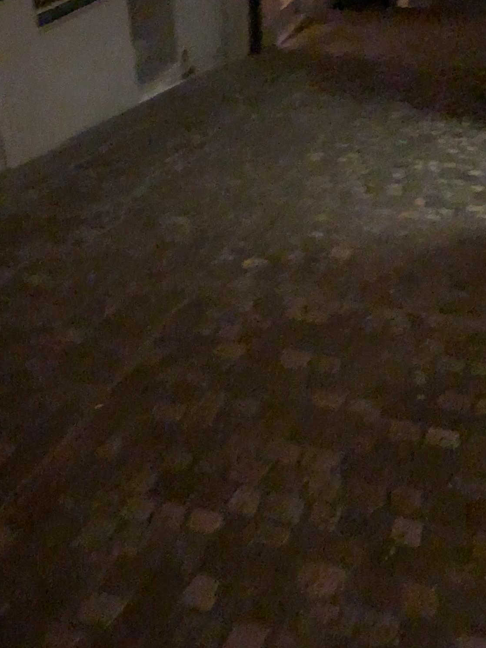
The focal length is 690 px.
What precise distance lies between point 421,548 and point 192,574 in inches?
20.7

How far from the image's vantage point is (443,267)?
9.66 ft

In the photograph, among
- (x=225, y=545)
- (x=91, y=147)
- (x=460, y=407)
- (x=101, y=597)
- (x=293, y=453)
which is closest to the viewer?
(x=101, y=597)

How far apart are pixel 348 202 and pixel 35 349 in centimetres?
195

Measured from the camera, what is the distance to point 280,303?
263 cm

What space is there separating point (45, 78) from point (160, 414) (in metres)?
2.75

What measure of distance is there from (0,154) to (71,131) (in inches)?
29.8

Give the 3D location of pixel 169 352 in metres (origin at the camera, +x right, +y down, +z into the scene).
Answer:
(-0.25, 0.10, 2.33)

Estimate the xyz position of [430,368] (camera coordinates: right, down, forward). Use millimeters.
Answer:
(615, 148, 2253)

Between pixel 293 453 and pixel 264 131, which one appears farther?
pixel 264 131

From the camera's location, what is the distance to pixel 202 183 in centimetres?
384

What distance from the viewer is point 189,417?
2.01m

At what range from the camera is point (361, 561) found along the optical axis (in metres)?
1.54

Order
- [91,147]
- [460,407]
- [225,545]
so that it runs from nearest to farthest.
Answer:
[225,545]
[460,407]
[91,147]

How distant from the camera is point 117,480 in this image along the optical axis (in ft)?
5.85

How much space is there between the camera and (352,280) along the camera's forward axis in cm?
281

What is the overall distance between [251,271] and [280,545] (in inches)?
58.8

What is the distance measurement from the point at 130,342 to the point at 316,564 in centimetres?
111

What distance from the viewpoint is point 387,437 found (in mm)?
1943

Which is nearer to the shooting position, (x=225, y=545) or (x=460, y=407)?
(x=225, y=545)

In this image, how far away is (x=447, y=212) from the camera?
355 cm

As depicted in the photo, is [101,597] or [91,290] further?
[91,290]

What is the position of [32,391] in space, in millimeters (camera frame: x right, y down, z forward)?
(-635, 205, 2104)
